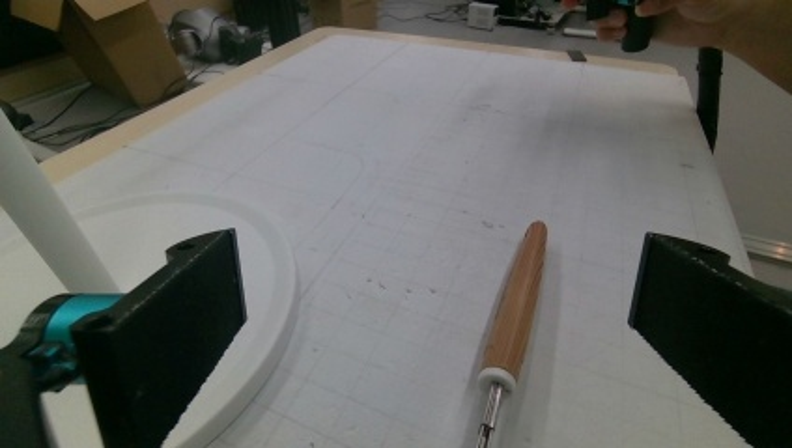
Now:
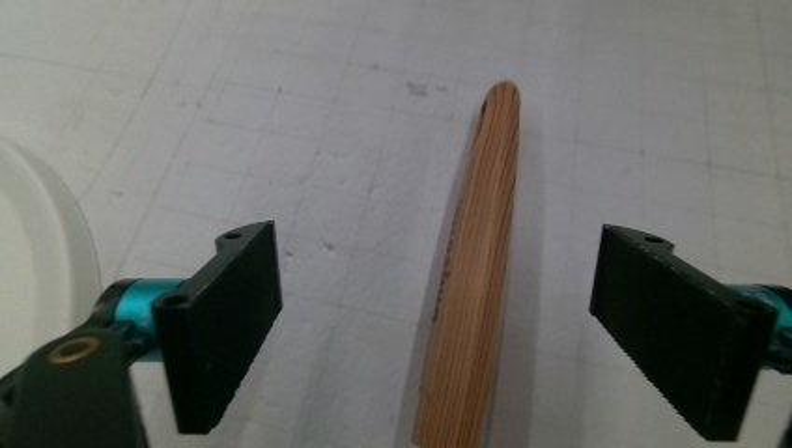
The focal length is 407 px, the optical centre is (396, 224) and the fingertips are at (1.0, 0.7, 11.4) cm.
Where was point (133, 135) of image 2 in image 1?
[325, 224]
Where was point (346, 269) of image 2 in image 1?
[442, 302]
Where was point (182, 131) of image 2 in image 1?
[352, 226]
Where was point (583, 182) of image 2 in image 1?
[585, 280]
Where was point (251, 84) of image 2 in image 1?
[393, 210]
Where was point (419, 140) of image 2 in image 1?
[488, 248]
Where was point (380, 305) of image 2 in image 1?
[461, 321]
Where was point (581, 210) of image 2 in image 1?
[584, 293]
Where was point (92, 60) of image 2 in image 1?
[307, 189]
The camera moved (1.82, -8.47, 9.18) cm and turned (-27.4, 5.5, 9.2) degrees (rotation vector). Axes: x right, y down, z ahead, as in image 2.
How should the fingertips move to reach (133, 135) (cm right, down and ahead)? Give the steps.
In image 1: (325, 224)
Lens distortion: small
With the camera's turn undone = (325, 224) rotated by (27.4, -5.5, -9.2) degrees = (256, 29)
Parallax in x = 256 - 133 = 123 px
Pixels from centre = 256 - 396 = -140 px
Depth = (focal length * move right - pixels from centre * move ahead) / parallax = (407 * 1.82 - (-140) * 9.18) / 123 = (740.74 - (-1285.2)) / 123 = 2025.94 / 123 = 16.5 cm
Right of the camera: about -10.8 cm
Down from the camera: about -3.7 cm
From the fingertips = (right, down, depth) - fingertips = (-10.8, -3.7, 16.5) - (1.0, 0.7, 11.4) = (-11.8, -4.4, 5.1) cm
Would closing now pinch that exact spot? no
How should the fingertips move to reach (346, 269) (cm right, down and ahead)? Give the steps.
In image 1: (442, 302)
Lens distortion: small
With the camera's turn undone = (442, 302) rotated by (27.4, -5.5, -9.2) degrees = (399, 98)
Parallax in y = 98 - 269 = -171 px
Pixels from centre = 98 - 224 = -126 px
Depth = (focal length * move down - pixels from centre * move ahead) / parallax = (407 * (-8.47) - (-126) * 9.18) / (-171) = (-3447.29 - (-1156.68)) / (-171) = -2290.61 / (-171) = 13.4 cm
Right of the camera = (x - centre x) * depth / focal length = (346 - 396) * 13.4 / 407 = -1.6 cm
Down from the camera = (y - centre y) * depth / focal length = (269 - 224) * 13.4 / 407 = 1.5 cm
From the fingertips = (right, down, depth) - fingertips = (-1.6, 1.5, 13.4) - (1.0, 0.7, 11.4) = (-2.6, 0.8, 2.0) cm
Would closing now pinch that exact spot? no
